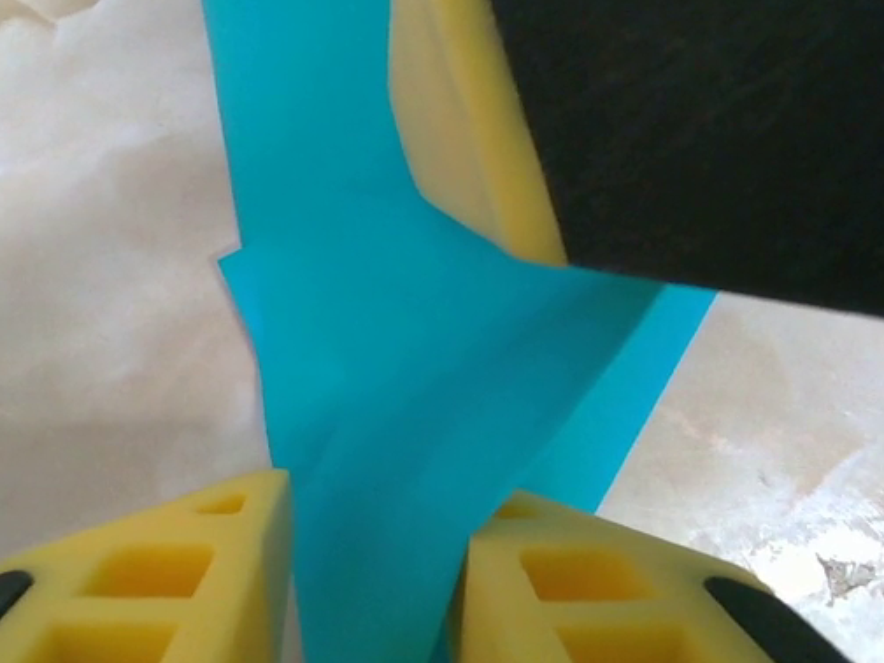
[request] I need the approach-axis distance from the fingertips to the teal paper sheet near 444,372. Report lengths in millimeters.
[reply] 20 mm
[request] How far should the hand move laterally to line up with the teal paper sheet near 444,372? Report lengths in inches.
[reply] right 0.5 in
